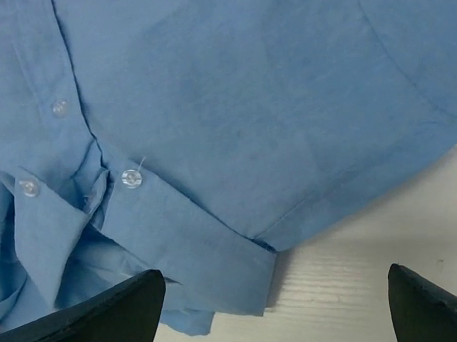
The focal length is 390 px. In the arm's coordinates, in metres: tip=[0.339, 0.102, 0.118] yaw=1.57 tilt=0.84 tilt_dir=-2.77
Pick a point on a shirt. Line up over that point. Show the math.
Shirt: at (180, 131)
Where the gripper would land: (335, 242)
Gap right in the image: about -0.094 m
Gap up in the image: about 0.068 m
Image right, in the arm's axes = (cos(yaw), sin(yaw)) = (cos(1.57), sin(1.57)) = (0.001, 1.000)
Image up, in the arm's axes = (-sin(yaw), cos(yaw)) = (-1.000, 0.001)
Move = gap right * image right + gap up * image up = -0.094 * (0.001, 1.000) + 0.068 * (-1.000, 0.001) = (-0.068, -0.094) m
Target = tip + move = (0.339, 0.102) + (-0.068, -0.094) = (0.271, 0.008) m
Distance to move = sqrt((-0.068)^2 + (-0.094)^2) = 0.116 m
Lined up to begin with (within 0.02 m)? 0.116 >= 0.02, so no
